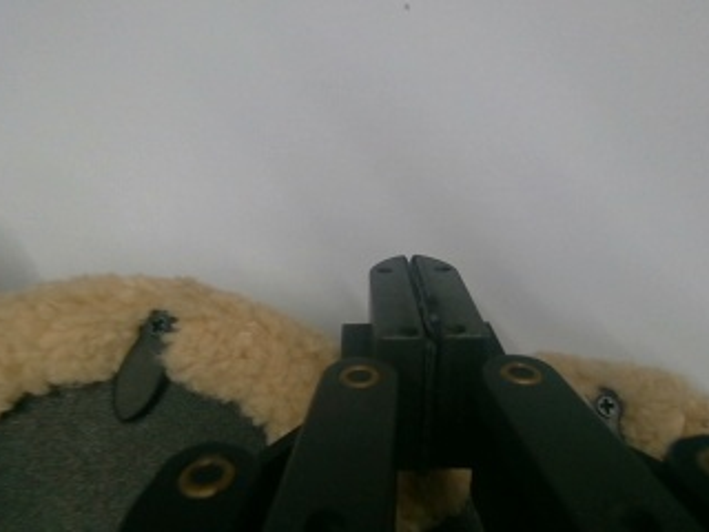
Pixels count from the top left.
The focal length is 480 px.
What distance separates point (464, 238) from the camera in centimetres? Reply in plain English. The z-distance from the camera to point (464, 238) is 13.8 cm.
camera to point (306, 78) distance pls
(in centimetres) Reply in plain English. Point (306, 78) appears at a camera distance of 15.5 cm.
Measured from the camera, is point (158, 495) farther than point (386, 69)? No
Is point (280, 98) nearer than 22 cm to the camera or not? Yes
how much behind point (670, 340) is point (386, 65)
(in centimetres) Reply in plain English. Depth-wise, point (386, 65) exceeds point (670, 340) by 2.9 cm.
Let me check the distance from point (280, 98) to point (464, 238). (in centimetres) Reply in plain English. Measured in 3D, the distance from point (280, 98) to point (464, 238) is 7.2 cm.
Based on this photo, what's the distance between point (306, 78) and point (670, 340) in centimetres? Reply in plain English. Taking depth into account, point (306, 78) and point (670, 340) are 13.3 cm apart.
